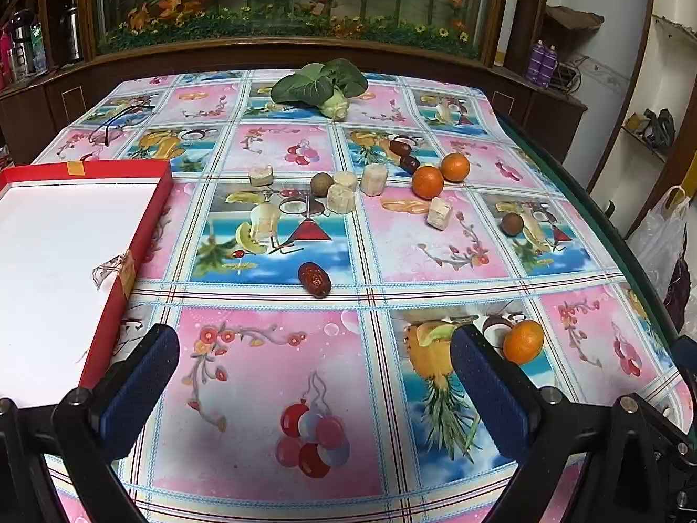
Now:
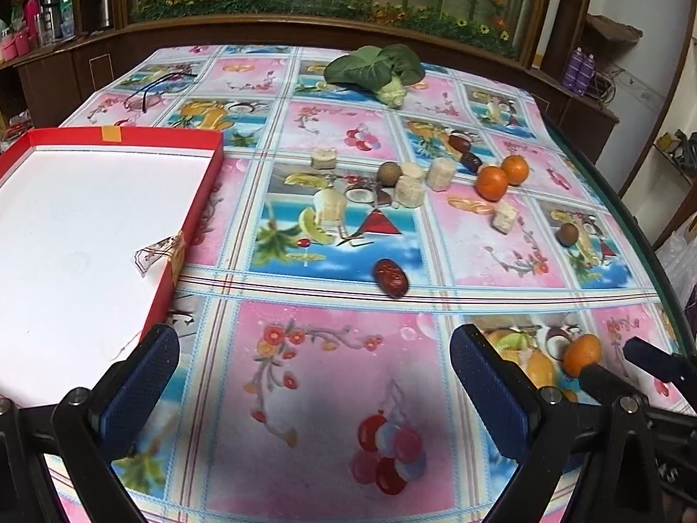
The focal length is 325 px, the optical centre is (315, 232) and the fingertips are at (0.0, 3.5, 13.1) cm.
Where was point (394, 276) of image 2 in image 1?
[315, 277]
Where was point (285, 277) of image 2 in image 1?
[220, 285]
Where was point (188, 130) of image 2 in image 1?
[142, 160]
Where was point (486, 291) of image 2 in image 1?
[415, 286]
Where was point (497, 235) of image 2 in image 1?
[432, 232]
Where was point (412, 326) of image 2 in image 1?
[335, 322]
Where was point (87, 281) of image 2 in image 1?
[55, 299]
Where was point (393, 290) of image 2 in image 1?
[315, 290]
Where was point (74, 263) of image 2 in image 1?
[44, 286]
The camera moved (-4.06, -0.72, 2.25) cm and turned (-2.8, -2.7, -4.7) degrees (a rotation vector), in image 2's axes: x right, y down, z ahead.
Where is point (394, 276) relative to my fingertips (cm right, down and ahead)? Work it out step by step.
In image 1: (315, 277)
Lens distortion: small
Without the rotation = (315, 277) rotated by (2.8, 2.7, 4.7) degrees = (327, 261)
Disparity in x = 327 - 394 = -67 px
Pixels from centre = 327 - 315 = 12 px
Depth = (focal length * move right - pixels from centre * move ahead) / disparity = (325 * (-4.06) - 12 * 2.25) / (-67) = (-1319.5 - 27) / (-67) = -1346.5 / (-67) = 20.1 cm
Right of the camera: about 5.1 cm
Down from the camera: about 2.8 cm
Offset = (right, down, depth) - fingertips = (5.1, 2.8, 20.1) - (0.0, 3.5, 13.1) = (5.1, -0.7, 7.0) cm
Between the fingers? no
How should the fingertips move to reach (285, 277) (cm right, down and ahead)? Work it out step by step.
In image 1: (220, 285)
Lens distortion: too large to triangulate
Depth by eye: about 20.7 cm
Right of the camera = (x - centre x) * depth / focal length = (285 - 315) * 20.7 / 325 = -1.9 cm
Down from the camera = (y - centre y) * depth / focal length = (277 - 232) * 20.7 / 325 = 2.9 cm
Offset = (right, down, depth) - fingertips = (-1.9, 2.9, 20.7) - (0.0, 3.5, 13.1) = (-1.9, -0.6, 7.6) cm
Between the fingers? no
